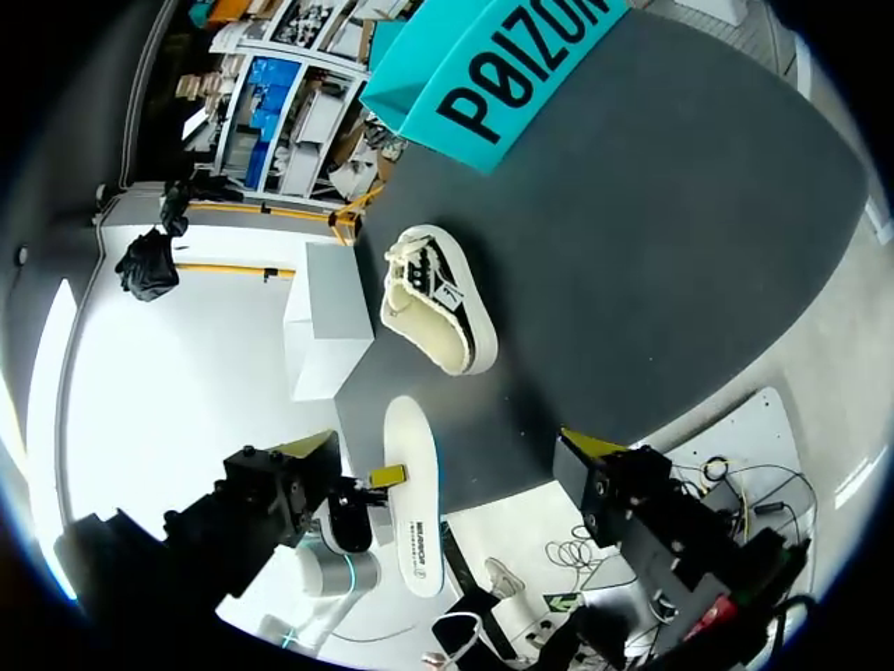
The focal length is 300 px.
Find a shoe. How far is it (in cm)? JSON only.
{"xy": [421, 255], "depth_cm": 40.0}
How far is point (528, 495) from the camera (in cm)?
117.6
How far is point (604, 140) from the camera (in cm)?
24.7
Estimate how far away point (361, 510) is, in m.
0.331
